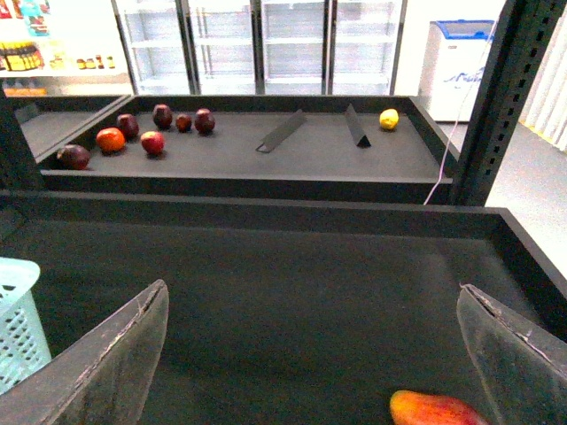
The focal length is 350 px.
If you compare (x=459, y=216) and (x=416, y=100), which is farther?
(x=416, y=100)

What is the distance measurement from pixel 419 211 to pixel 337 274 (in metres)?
0.24

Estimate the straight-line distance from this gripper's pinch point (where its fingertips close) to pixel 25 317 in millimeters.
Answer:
453

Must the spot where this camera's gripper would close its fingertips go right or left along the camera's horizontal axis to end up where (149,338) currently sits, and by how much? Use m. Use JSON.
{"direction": "left", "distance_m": 0.040}

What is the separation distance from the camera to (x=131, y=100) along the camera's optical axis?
1.46 metres

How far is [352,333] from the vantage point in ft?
1.89

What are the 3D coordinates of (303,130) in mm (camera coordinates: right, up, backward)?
(76, 332, -1358)

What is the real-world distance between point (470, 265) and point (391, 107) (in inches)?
39.21

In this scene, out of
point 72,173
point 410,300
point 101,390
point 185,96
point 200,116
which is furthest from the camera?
point 185,96

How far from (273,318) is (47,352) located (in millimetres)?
326

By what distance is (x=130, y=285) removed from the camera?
676 mm

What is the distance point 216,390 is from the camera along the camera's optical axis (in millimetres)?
497

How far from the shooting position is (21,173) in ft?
2.78

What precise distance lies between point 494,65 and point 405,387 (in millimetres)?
591

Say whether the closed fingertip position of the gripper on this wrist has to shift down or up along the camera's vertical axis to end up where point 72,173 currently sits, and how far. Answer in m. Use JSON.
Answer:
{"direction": "up", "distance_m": 0.139}

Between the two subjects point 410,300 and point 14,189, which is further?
point 14,189

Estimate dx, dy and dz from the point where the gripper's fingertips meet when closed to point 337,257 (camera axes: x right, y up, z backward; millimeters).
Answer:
(105, -62, -636)

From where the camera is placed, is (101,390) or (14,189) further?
(14,189)

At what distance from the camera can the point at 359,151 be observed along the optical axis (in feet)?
3.88

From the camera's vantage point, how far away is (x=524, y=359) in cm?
7.7

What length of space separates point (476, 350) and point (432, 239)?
751 millimetres

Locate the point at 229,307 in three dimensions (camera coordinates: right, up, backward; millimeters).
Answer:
(-97, -161, -625)

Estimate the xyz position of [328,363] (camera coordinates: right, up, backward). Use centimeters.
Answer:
(6.7, -22.1, -53.0)

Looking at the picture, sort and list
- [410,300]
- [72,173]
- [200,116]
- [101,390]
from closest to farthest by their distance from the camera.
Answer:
[101,390]
[410,300]
[72,173]
[200,116]

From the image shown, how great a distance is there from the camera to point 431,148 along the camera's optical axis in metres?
1.17

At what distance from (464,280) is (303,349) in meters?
0.35

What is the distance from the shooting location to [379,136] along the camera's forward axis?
1.30 meters
